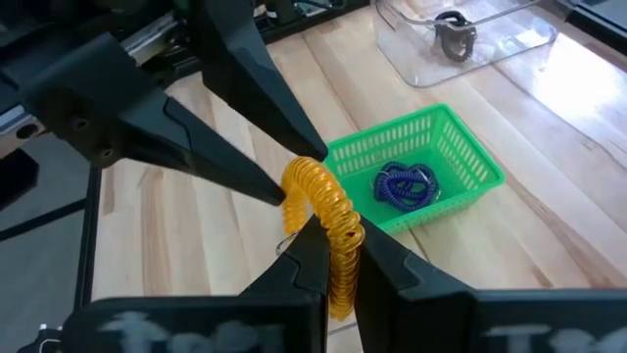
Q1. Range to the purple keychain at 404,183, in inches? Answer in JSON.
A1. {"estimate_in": 13.7}

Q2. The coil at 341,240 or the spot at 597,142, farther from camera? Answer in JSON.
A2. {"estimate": "spot at 597,142"}

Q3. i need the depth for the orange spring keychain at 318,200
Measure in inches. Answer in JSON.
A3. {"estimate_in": 3.7}

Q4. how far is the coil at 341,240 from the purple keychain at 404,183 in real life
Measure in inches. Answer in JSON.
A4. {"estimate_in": 11.0}

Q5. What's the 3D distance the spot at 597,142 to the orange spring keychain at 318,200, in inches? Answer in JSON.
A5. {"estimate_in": 15.8}

